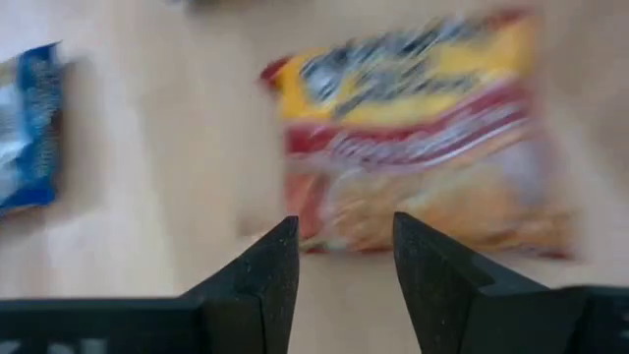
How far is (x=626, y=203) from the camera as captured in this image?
145 mm

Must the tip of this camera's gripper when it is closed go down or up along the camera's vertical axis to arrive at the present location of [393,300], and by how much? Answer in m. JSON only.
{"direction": "down", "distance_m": 0.043}

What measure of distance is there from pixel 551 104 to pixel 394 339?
14.3cm

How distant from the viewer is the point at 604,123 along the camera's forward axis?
0.154 meters

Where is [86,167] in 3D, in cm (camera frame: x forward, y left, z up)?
(22.8, 16.3, 0.7)

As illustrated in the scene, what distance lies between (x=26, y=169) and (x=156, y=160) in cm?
8.9

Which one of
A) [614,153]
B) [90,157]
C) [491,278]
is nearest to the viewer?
[491,278]

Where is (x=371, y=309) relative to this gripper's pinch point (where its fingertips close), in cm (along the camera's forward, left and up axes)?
(5.2, -1.8, -4.8)

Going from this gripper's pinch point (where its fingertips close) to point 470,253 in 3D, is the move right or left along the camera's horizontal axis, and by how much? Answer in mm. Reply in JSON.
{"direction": "right", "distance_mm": 27}

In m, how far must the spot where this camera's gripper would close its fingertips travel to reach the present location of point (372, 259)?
0.065

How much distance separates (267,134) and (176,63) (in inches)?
3.75

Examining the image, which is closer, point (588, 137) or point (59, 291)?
point (588, 137)

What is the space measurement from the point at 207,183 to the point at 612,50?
0.232m

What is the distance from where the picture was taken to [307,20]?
8.26 inches

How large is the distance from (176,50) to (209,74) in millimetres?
38

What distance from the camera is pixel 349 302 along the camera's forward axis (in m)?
0.164

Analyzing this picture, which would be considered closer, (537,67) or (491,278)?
(491,278)

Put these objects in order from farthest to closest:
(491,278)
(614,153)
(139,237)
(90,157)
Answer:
(90,157)
(139,237)
(614,153)
(491,278)

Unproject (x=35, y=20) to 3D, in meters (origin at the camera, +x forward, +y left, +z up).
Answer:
(0.281, 0.247, 0.139)

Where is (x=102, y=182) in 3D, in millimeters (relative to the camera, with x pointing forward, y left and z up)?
(221, 147, -4)

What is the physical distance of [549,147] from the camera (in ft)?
0.517

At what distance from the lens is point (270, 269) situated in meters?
0.067

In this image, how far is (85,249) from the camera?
21.1cm

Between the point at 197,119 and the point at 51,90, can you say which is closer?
the point at 197,119

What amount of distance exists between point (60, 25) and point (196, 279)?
25.7 cm

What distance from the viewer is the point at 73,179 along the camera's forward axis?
228 mm

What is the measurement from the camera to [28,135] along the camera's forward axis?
0.218 metres
